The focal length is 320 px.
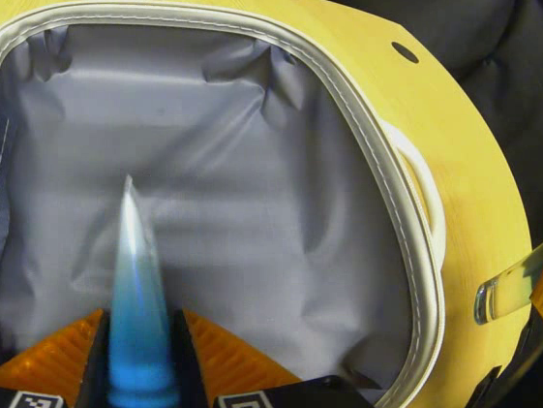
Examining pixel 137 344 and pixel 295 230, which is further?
pixel 295 230

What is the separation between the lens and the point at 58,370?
0.070m

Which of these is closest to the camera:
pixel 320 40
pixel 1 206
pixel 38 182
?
pixel 1 206

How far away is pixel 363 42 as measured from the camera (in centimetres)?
38.1

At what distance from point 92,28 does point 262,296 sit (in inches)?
8.22

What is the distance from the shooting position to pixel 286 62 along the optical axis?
0.184 metres

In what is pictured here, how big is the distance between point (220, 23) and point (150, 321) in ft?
0.629

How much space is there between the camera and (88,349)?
0.290 feet

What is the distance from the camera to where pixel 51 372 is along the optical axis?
67 mm

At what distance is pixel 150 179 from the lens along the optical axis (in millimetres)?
161

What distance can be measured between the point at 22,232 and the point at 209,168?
0.114 metres

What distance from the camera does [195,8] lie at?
0.498 feet

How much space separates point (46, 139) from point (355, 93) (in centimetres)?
18.1

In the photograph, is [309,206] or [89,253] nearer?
[89,253]

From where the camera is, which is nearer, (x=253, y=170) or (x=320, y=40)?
(x=253, y=170)

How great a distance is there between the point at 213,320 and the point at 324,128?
0.434 ft

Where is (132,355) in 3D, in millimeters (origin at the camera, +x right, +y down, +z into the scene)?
(-47, 68, 97)

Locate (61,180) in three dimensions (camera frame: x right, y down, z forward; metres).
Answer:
(-0.112, -0.014, 0.136)

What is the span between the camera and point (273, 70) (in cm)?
19.1

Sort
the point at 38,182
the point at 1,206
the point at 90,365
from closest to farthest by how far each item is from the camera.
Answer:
the point at 90,365, the point at 1,206, the point at 38,182

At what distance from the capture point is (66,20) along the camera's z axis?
125mm

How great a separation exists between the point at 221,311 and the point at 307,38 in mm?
187

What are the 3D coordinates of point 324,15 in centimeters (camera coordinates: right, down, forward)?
(11.1, -30.0, 37.6)
